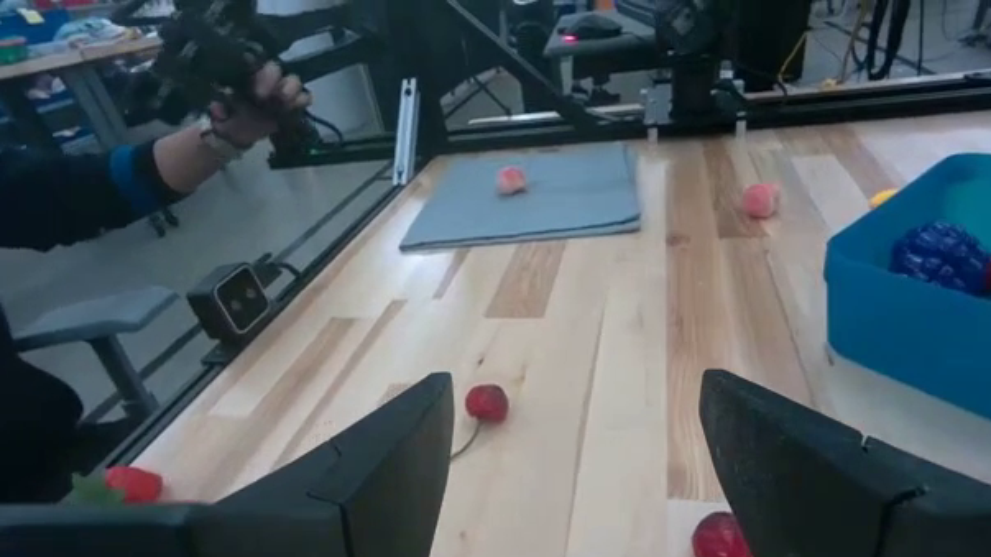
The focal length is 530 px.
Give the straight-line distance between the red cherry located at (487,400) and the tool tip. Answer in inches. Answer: 7.7 in.
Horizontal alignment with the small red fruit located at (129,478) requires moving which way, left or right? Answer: Left.
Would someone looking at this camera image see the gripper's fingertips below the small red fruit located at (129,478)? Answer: No.
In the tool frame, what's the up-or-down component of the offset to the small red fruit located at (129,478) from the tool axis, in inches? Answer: Down by 5.2 in.
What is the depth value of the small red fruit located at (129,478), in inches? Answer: 11.0 in.
